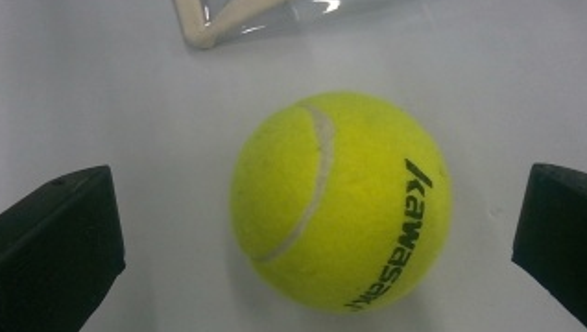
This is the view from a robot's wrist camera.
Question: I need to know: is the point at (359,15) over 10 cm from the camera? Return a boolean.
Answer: true

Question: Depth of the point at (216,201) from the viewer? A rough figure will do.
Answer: 16 cm

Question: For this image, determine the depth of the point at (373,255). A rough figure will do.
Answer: 10 cm

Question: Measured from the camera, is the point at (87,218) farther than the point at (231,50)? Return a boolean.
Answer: false

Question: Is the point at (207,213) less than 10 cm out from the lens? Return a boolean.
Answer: false

